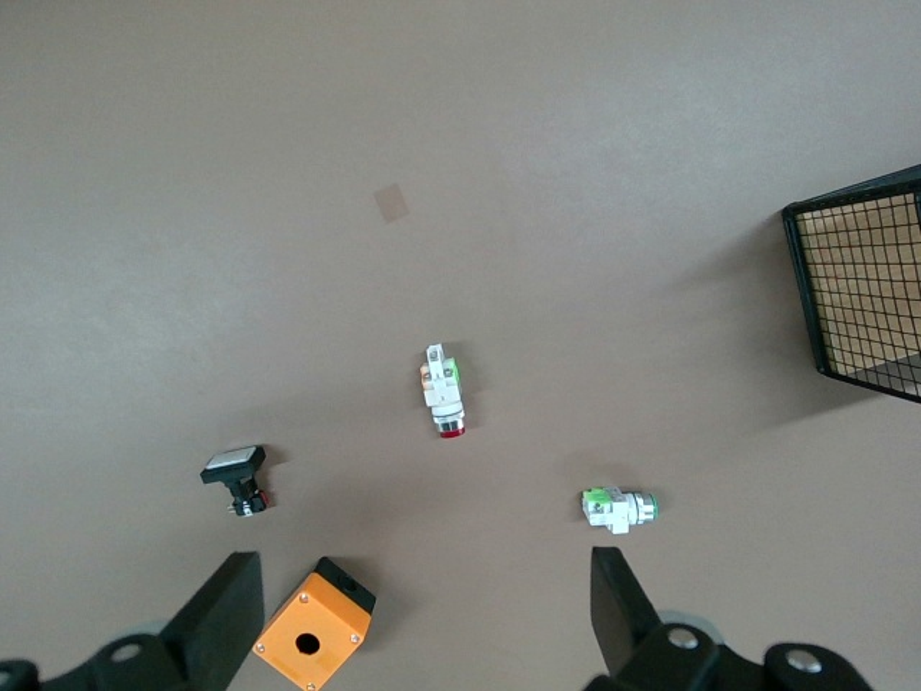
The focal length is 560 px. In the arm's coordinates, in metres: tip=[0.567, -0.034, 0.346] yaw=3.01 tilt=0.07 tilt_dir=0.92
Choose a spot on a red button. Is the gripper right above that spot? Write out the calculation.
Red button: at (443, 392)
Where the gripper would land: (468, 360)
Error right in the picture ≈ -0.019 m
Error up in the picture ≈ -0.021 m
Picture right, in the arm's axes = (cos(yaw), sin(yaw)) = (cos(3.01), sin(3.01)) = (-0.991, 0.131)
Picture up, in the arm's axes = (-sin(yaw), cos(yaw)) = (-0.131, -0.991)
Move = error right × picture right + error up × picture up = -0.019 × (-0.991, 0.131) + (-0.021) × (-0.131, -0.991) = (0.022, 0.018) m
Goal = tip + move = (0.567, -0.034) + (0.022, 0.018) = (0.589, -0.016) m
Distance to move = √(0.022² + 0.018²) = 0.028 m
Lined up (within 0.02 m)? 0.028 ≥ 0.02, so no
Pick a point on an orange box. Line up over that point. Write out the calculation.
Orange box: at (314, 631)
Where the gripper would land: (468, 360)
Error right in the picture ≈ -0.139 m
Error up in the picture ≈ -0.230 m
Picture right, in the arm's axes = (cos(yaw), sin(yaw)) = (cos(3.01), sin(3.01)) = (-0.991, 0.131)
Picture up, in the arm's axes = (-sin(yaw), cos(yaw)) = (-0.131, -0.991)
Move = error right × picture right + error up × picture up = -0.139 × (-0.991, 0.131) + (-0.230) × (-0.131, -0.991) = (0.168, 0.210) m
Goal = tip + move = (0.567, -0.034) + (0.168, 0.210) = (0.735, 0.176) m
Distance to move = √(0.168² + 0.210²) = 0.269 m
Lined up already (within 0.02 m)? 0.269 ≥ 0.02, so no
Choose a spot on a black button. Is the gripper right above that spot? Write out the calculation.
Black button: at (238, 478)
Where the gripper would land: (468, 360)
Error right in the picture ≈ -0.210 m
Error up in the picture ≈ -0.099 m
Picture right, in the arm's axes = (cos(yaw), sin(yaw)) = (cos(3.01), sin(3.01)) = (-0.991, 0.131)
Picture up, in the arm's axes = (-sin(yaw), cos(yaw)) = (-0.131, -0.991)
Move = error right × picture right + error up × picture up = -0.210 × (-0.991, 0.131) + (-0.099) × (-0.131, -0.991) = (0.221, 0.071) m
Goal = tip + move = (0.567, -0.034) + (0.221, 0.071) = (0.788, 0.037) m
Distance to move = √(0.221² + 0.071²) = 0.232 m
Lined up (within 0.02 m)? 0.232 ≥ 0.02, so no
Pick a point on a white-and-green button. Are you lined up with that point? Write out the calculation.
White-and-green button: at (619, 508)
Where the gripper would land: (468, 360)
Error right in the picture ≈ 0.134 m
Error up in the picture ≈ -0.131 m
Picture right, in the arm's axes = (cos(yaw), sin(yaw)) = (cos(3.01), sin(3.01)) = (-0.991, 0.131)
Picture up, in the arm's axes = (-sin(yaw), cos(yaw)) = (-0.131, -0.991)
Move = error right × picture right + error up × picture up = 0.134 × (-0.991, 0.131) + (-0.131) × (-0.131, -0.991) = (-0.116, 0.147) m
Goal = tip + move = (0.567, -0.034) + (-0.116, 0.147) = (0.451, 0.113) m
Distance to move = √((-0.116)² + 0.147²) = 0.187 m
Lined up (within 0.02 m)? 0.187 ≥ 0.02, so no
